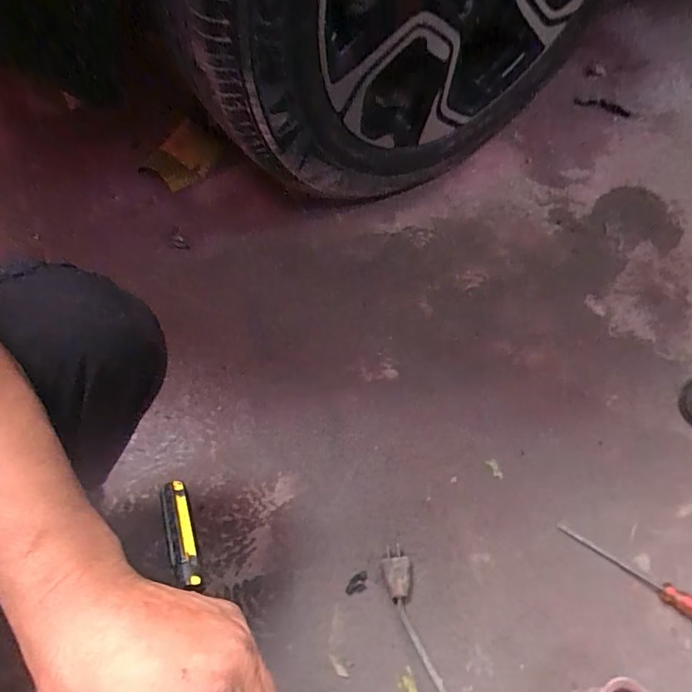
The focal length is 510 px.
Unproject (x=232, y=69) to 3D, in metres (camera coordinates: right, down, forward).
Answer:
(-0.114, -0.276, 0.513)

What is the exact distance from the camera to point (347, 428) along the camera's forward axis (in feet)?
2.256

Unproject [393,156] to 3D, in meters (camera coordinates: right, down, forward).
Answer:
(0.070, -0.280, 0.757)

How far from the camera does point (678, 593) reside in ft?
1.997

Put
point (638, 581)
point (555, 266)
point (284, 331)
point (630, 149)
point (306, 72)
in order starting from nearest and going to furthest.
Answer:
point (306, 72), point (638, 581), point (284, 331), point (555, 266), point (630, 149)

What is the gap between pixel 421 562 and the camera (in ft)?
2.042

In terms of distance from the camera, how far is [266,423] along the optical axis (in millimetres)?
690

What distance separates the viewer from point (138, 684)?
0.198m

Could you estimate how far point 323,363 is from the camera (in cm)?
74.4

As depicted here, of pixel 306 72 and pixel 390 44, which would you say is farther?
pixel 390 44

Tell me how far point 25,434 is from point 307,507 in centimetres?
42.8

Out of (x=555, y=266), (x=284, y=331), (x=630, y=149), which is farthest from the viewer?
(x=630, y=149)

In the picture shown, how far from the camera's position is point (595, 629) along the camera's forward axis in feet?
1.955

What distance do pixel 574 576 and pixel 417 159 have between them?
629 millimetres

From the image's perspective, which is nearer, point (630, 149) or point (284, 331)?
point (284, 331)

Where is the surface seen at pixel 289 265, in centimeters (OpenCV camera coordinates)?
(-9.4, -13.4, 85.0)

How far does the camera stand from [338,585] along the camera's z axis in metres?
0.603

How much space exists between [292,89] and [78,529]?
50.2 cm

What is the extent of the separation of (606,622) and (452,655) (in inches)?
7.55

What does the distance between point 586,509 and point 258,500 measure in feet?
1.401

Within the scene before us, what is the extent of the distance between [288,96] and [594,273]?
57.2cm

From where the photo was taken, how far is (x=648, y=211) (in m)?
0.920

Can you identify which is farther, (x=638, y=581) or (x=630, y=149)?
(x=630, y=149)
